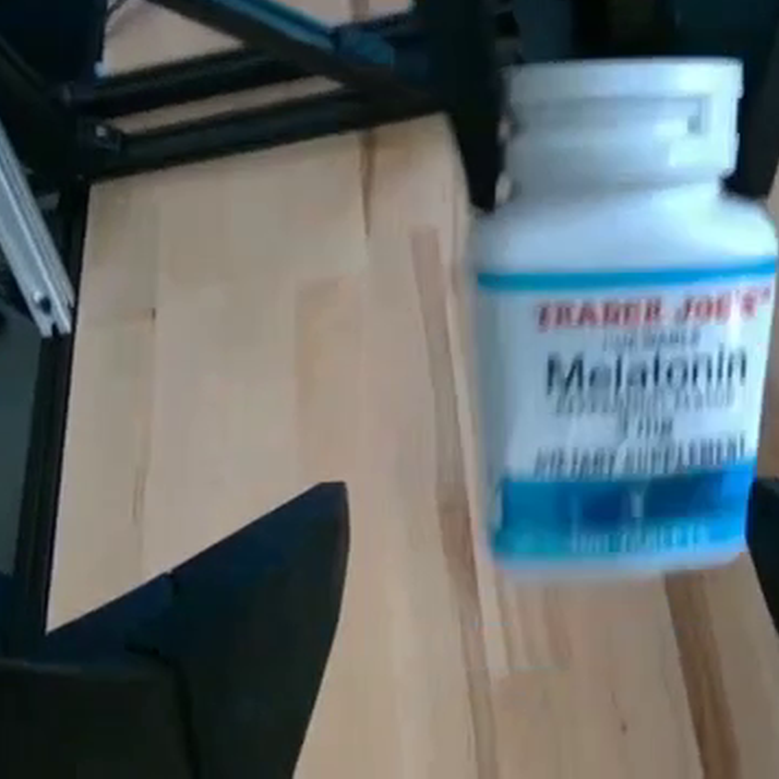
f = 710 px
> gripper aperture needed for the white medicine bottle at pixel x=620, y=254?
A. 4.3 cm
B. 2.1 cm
A
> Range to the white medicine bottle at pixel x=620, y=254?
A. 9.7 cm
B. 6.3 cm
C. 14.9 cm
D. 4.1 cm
A
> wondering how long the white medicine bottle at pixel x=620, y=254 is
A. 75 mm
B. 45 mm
A
